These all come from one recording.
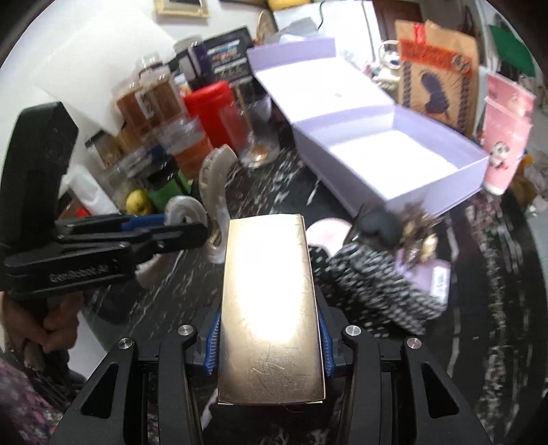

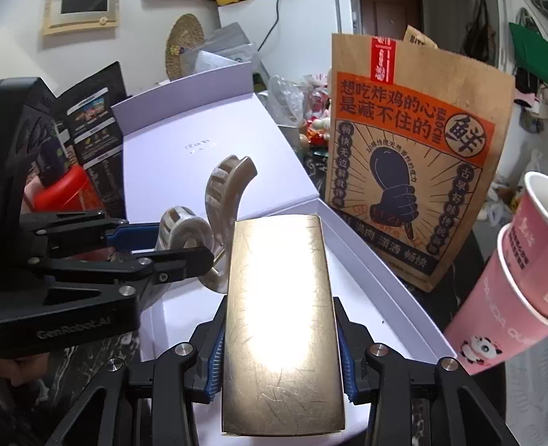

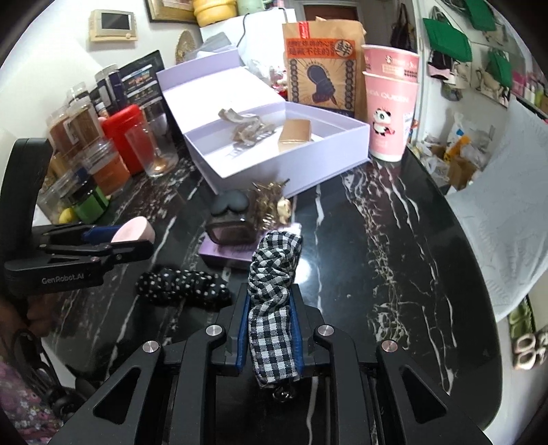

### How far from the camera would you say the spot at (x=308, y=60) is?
approx. 0.292 m

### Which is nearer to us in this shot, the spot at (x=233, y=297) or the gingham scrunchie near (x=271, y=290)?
the gingham scrunchie near (x=271, y=290)

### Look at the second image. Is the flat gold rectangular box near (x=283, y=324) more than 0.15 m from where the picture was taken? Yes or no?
no

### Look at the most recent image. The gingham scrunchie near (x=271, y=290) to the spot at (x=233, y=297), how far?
approx. 0.087 m

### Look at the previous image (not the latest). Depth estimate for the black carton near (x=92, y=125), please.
approx. 0.292 m

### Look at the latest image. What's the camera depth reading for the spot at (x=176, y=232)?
approx. 0.241 m

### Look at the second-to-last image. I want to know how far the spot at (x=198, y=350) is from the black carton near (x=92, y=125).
approx. 0.398 m

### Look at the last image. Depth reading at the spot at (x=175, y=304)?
approx. 0.174 m

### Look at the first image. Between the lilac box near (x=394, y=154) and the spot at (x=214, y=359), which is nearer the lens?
the spot at (x=214, y=359)

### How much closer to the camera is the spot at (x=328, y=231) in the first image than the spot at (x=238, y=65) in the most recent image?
0.247 m

